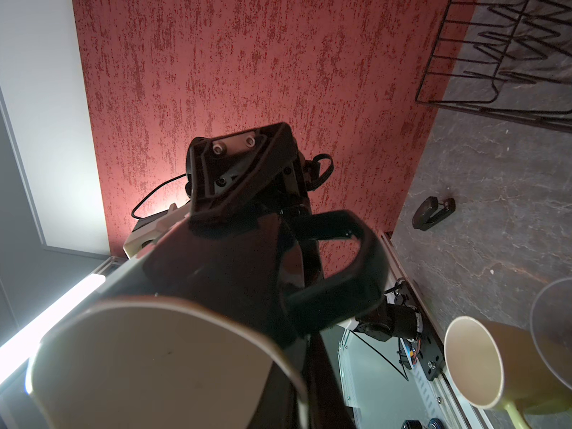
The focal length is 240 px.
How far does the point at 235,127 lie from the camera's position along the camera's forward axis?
69.6 centimetres

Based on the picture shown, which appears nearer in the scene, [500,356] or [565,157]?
[500,356]

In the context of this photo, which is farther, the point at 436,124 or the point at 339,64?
the point at 339,64

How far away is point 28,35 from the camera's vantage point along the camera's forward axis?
2.143 ft

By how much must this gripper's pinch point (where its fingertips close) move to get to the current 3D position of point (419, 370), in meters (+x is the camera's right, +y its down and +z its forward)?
(0.276, 0.255, 0.399)

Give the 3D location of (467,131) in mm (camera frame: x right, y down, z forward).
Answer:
(365, -156, 464)

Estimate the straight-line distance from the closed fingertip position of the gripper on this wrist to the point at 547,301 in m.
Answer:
0.260

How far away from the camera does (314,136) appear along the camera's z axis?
27.06 inches

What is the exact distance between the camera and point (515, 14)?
381 mm

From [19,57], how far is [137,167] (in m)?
0.378

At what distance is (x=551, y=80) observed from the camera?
282 mm

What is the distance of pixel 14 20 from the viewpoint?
643 mm

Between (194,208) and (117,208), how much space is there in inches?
35.25

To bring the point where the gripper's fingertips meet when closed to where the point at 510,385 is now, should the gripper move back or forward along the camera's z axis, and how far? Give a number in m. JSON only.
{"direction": "forward", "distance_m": 0.122}

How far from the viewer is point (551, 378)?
222 millimetres

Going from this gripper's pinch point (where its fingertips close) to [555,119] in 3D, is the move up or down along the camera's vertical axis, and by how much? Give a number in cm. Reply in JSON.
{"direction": "up", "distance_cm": 16.5}

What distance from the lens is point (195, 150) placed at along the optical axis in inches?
5.94

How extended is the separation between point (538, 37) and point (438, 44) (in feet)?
0.946

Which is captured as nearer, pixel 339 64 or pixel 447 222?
pixel 447 222

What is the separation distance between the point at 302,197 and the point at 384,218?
0.658 metres

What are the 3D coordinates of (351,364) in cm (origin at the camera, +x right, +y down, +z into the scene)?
(24.6, 51.9, 89.3)

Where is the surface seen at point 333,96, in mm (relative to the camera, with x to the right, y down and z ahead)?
(129, -300, 642)

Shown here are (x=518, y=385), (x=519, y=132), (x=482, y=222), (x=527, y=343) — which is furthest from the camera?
(x=482, y=222)

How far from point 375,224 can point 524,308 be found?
0.486 metres

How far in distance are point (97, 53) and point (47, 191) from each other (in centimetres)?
47.8

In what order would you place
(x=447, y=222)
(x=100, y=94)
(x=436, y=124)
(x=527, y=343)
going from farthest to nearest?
(x=100, y=94) → (x=436, y=124) → (x=447, y=222) → (x=527, y=343)

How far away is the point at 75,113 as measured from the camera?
0.725 metres
